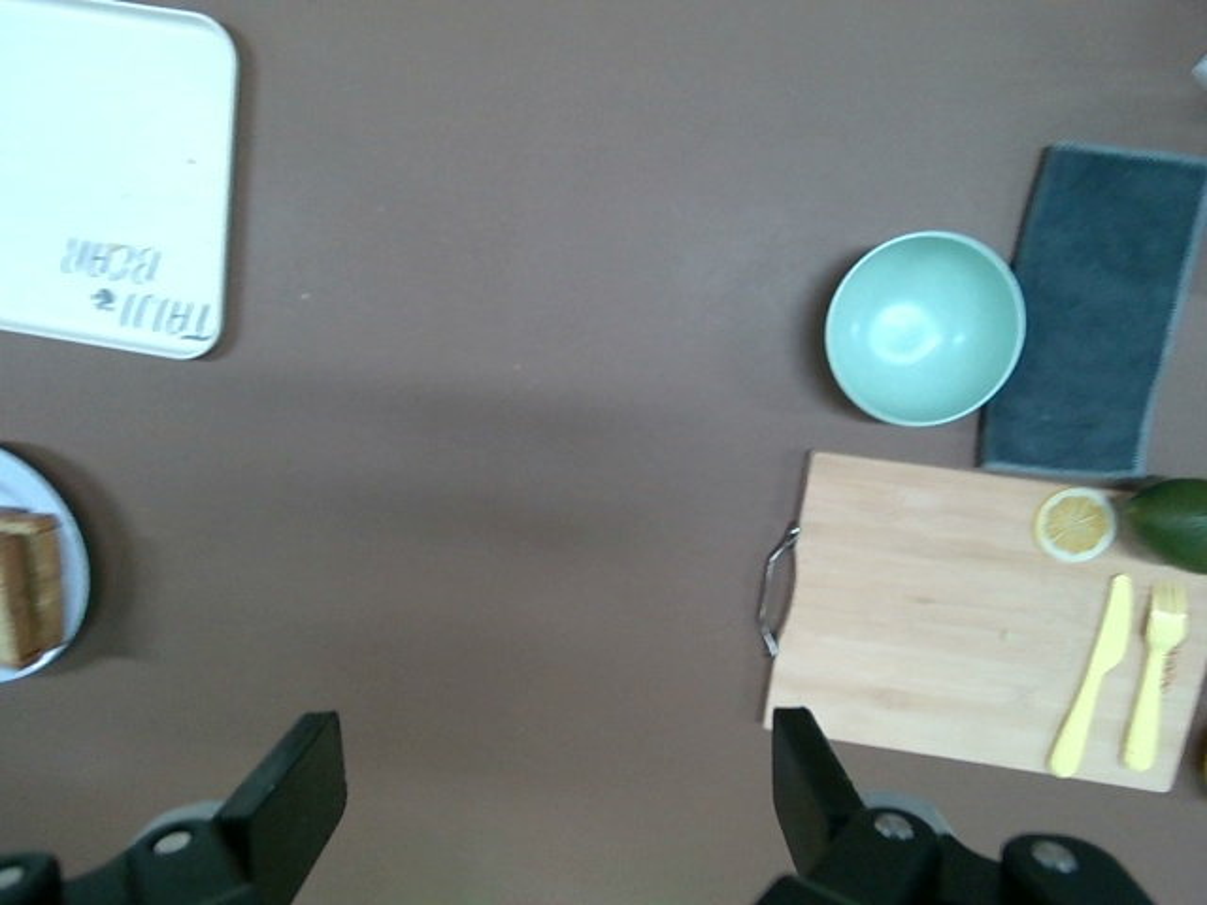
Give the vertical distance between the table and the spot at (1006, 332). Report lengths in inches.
1.7
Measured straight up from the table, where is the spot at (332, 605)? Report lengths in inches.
0.0
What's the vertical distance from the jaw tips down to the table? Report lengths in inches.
17.0
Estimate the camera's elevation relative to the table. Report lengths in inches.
22.9
